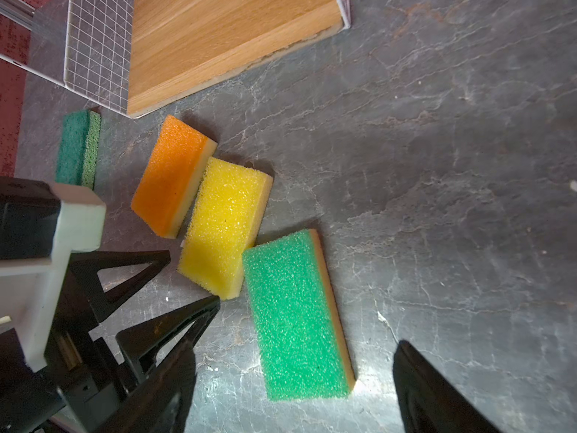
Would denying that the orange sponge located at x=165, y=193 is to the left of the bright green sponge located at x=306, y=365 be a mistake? yes
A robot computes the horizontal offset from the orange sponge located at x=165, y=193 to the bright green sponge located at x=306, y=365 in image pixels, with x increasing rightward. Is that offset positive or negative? positive
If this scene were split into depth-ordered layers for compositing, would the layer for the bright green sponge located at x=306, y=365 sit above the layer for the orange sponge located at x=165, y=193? yes
